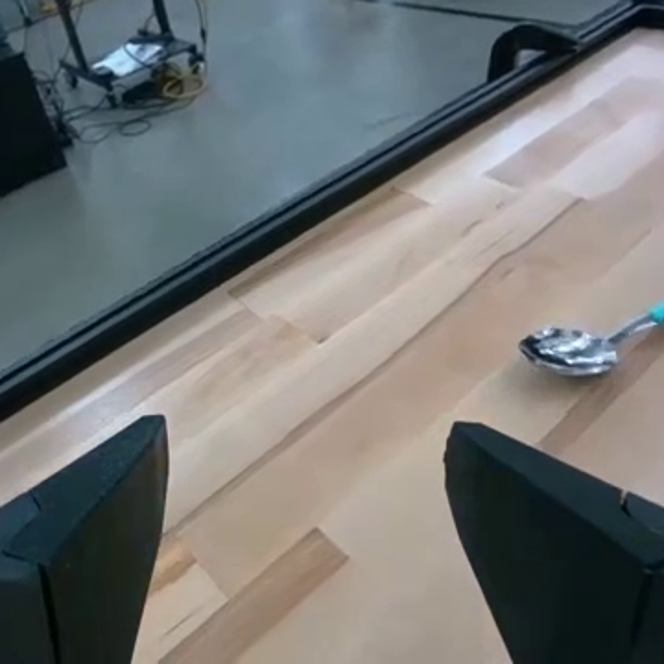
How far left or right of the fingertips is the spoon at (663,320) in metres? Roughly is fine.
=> 0.22 right
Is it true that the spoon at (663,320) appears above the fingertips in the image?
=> yes
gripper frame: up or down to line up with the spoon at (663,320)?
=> down
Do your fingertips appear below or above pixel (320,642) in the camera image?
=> above
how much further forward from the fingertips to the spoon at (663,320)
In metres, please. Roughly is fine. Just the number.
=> 0.22
